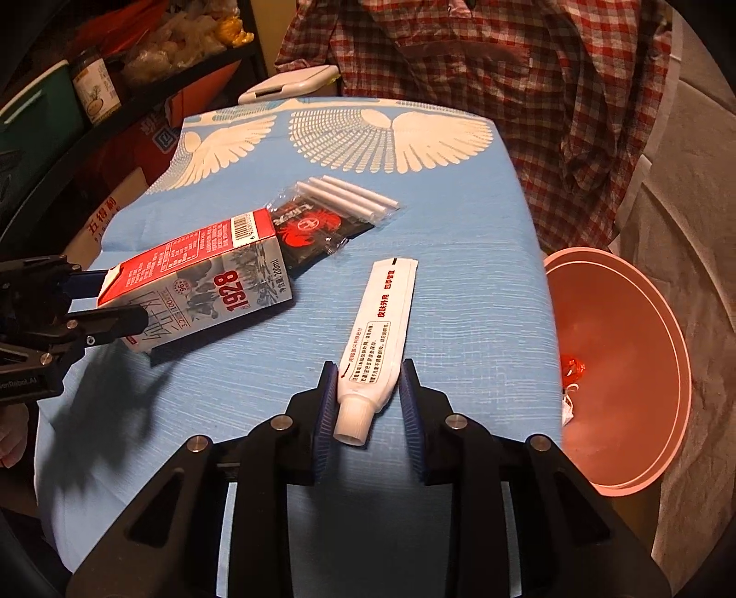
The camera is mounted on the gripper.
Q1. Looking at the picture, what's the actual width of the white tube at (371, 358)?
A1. 2.7 cm

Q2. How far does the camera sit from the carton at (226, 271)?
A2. 13.7 cm

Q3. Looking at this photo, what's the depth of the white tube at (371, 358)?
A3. 12.8 cm

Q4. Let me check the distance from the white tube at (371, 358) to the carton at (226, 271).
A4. 8.8 cm

